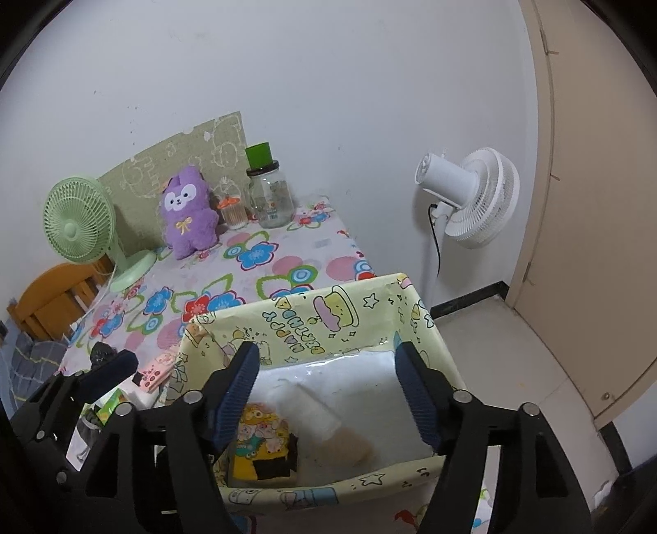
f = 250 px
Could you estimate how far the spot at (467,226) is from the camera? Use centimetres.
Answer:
54.1 cm
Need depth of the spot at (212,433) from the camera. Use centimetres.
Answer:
6.1 cm
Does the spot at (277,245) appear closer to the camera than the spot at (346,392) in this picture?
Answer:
no
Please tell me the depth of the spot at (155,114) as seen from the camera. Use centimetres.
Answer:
42.0 cm
